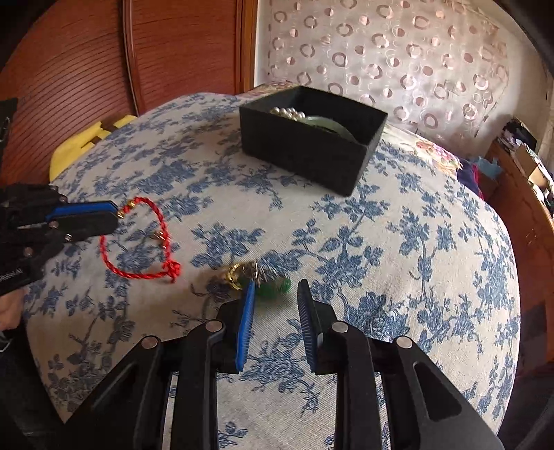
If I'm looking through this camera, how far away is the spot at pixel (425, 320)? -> 4.7 in.
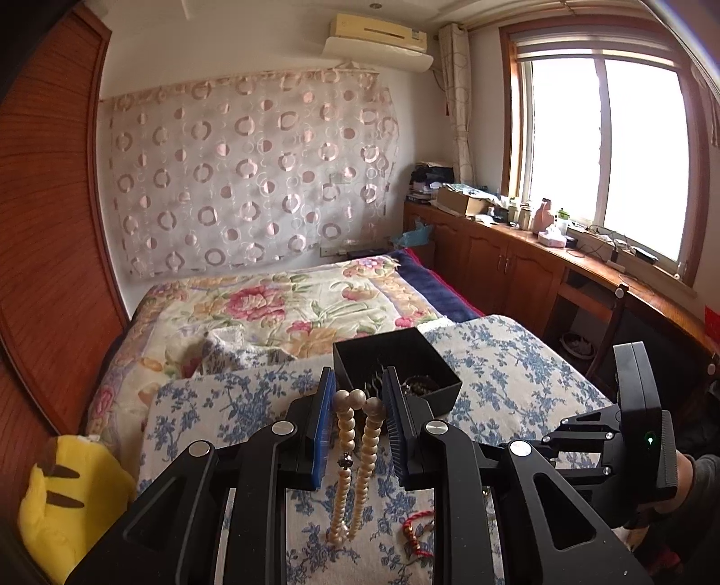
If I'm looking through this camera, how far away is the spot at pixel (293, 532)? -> 7.8 in.
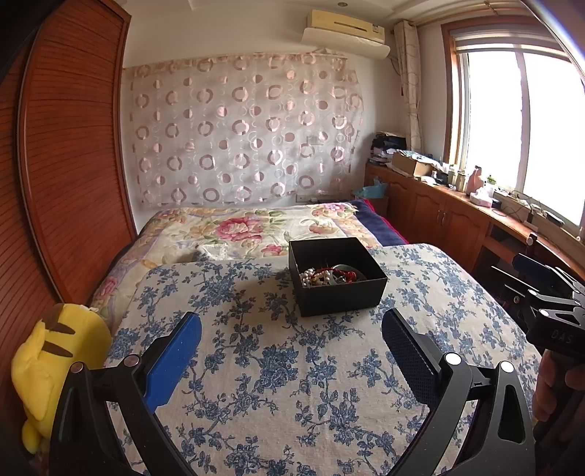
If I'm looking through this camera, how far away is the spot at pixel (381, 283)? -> 12.1 in.
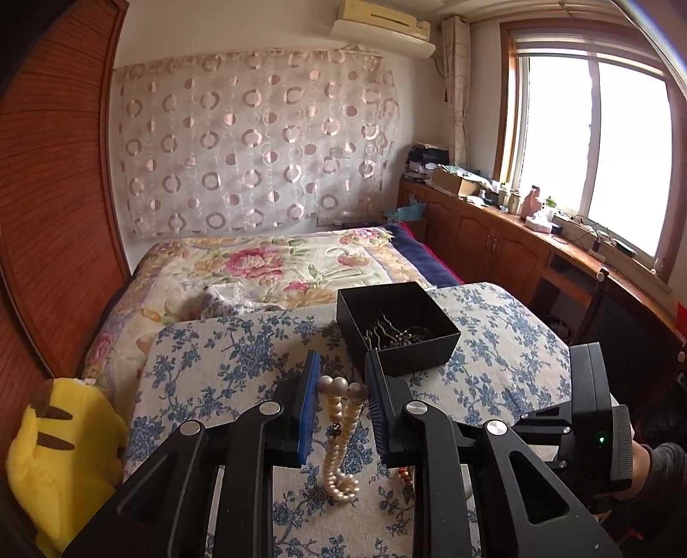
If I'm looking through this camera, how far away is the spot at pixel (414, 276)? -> 45.3 in.
